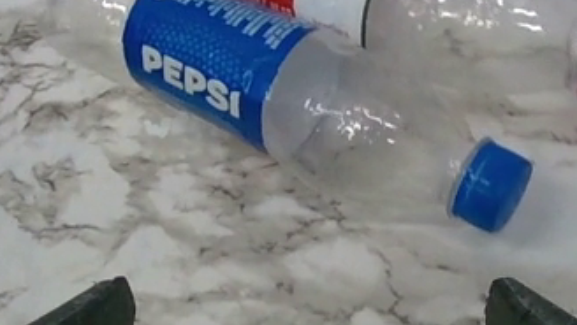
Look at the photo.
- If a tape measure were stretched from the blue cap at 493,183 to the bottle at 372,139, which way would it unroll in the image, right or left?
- left
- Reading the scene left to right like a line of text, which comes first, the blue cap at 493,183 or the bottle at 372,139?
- the bottle
